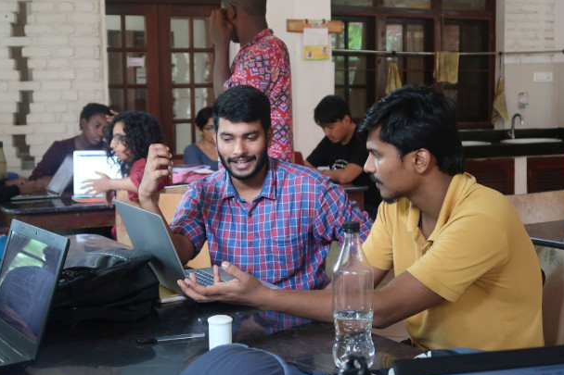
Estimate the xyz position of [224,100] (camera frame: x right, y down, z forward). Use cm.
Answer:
(-19, -29, 237)

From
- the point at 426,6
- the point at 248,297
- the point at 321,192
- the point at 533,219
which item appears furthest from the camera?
the point at 426,6

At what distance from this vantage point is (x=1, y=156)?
5.11 meters

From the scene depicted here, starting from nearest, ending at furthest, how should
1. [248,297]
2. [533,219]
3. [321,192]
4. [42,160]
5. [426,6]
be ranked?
[248,297], [321,192], [533,219], [42,160], [426,6]

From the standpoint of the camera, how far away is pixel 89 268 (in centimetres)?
185

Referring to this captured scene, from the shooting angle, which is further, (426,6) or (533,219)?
(426,6)

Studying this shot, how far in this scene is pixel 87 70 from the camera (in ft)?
19.1

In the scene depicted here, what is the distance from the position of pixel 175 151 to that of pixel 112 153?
6.74ft

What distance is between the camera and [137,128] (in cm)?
405

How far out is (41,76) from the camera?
573cm

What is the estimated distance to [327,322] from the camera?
171cm

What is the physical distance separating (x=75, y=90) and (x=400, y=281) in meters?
4.71

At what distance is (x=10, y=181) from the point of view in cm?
491

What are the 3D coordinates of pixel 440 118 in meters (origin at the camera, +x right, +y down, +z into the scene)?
(0.39, -0.17, 1.77)

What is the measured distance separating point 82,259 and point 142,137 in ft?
7.03

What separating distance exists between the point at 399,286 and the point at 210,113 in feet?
13.1

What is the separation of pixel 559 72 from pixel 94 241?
6.47 meters

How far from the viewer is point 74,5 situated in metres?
5.74

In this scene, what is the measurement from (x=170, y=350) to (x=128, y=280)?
1.15ft

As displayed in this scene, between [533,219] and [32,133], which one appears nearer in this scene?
[533,219]

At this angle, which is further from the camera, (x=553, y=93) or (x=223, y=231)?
(x=553, y=93)

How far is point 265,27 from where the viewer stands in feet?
11.8

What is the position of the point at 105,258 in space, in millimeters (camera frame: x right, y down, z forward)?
(-483, 195, 1939)
